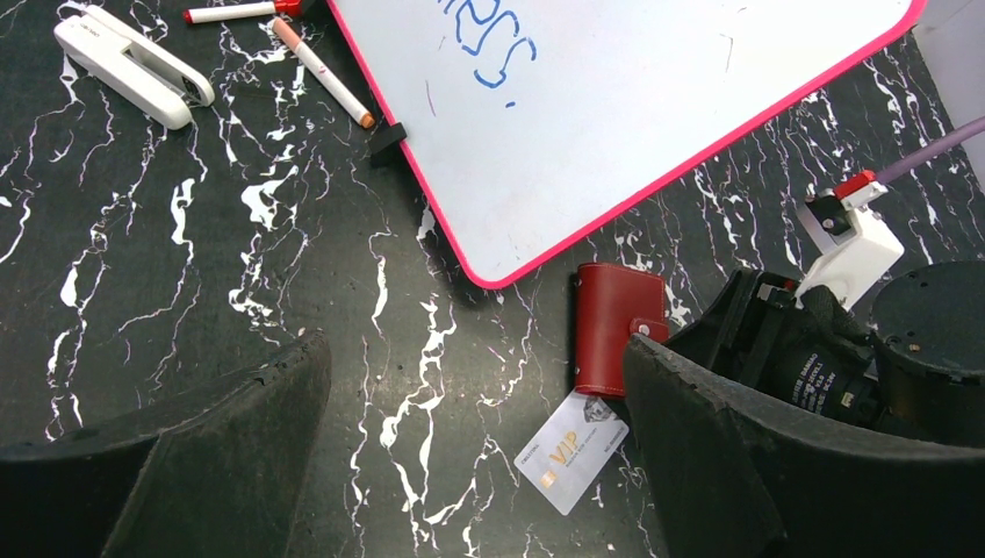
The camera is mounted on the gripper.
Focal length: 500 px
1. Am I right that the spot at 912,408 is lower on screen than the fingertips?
yes
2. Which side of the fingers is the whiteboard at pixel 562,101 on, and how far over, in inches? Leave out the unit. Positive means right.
2.1
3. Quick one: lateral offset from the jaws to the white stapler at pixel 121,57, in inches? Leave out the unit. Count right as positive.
-10.1
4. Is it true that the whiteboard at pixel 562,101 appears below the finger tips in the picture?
no
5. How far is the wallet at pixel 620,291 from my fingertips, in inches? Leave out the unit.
10.8
